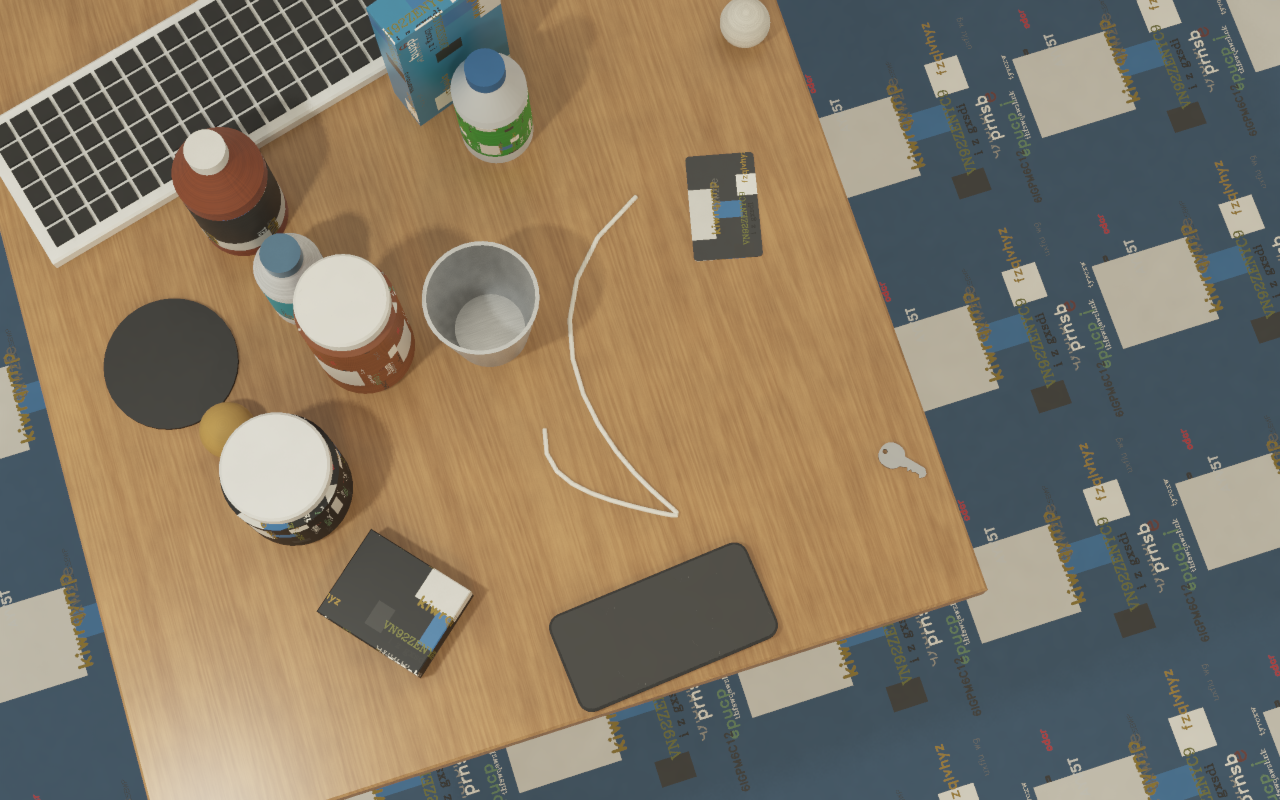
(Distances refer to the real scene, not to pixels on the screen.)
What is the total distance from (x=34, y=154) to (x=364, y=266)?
332mm

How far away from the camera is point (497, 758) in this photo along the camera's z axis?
2.396m

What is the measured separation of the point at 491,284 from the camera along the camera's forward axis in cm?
156.3

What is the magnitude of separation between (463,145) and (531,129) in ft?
0.188

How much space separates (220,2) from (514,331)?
0.358m

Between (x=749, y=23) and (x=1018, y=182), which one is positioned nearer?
(x=749, y=23)

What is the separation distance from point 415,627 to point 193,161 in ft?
1.222

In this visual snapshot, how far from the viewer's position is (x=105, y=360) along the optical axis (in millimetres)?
1570

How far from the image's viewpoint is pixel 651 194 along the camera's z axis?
1601 millimetres

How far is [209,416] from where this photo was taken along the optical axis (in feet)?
5.001

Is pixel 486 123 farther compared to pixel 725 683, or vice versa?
pixel 725 683

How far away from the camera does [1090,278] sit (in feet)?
8.273

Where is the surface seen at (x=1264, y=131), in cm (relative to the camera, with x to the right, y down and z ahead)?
(78.4, -33.7, 256.3)

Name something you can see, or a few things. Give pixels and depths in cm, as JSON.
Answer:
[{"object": "jar", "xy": [354, 323], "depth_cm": 143.5}, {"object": "ball", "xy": [221, 425], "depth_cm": 151.8}]

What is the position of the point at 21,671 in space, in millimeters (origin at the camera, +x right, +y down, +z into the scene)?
(-734, 322, 2423)

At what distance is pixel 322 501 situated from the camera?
146.6 cm

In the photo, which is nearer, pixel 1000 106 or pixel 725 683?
pixel 725 683

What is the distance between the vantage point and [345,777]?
150.2 cm
